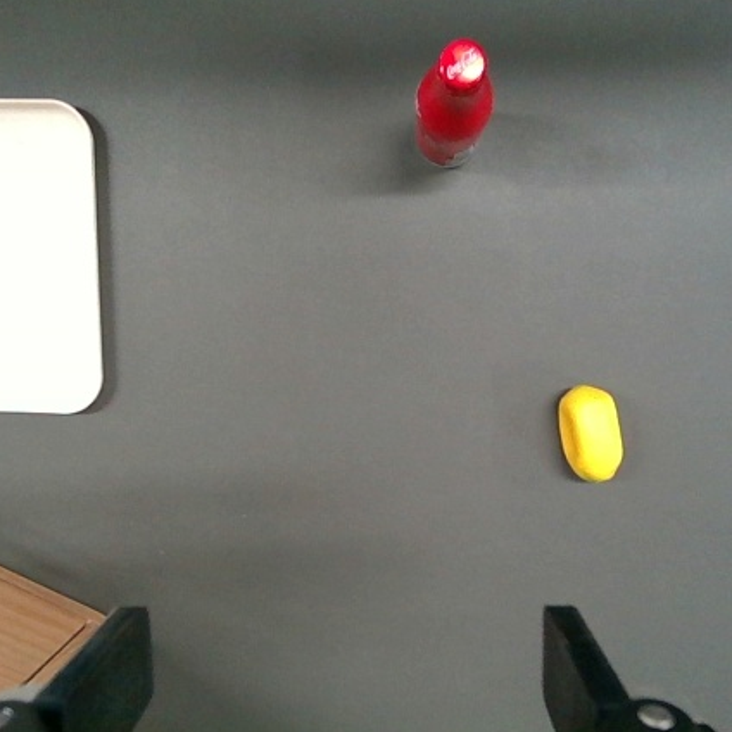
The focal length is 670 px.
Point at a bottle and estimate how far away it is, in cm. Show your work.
Position in the image: (454, 97)
Opposite edges: (416, 102), (492, 102)
Apparent span = 492 - 416 = 76 px
True span ~ 4.8 cm
Depth = focal length * true span / apparent span = 670 * 4.8 / 76 = 42.3 cm
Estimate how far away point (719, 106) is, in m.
0.538
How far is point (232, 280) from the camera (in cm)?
56.8
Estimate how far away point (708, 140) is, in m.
0.541
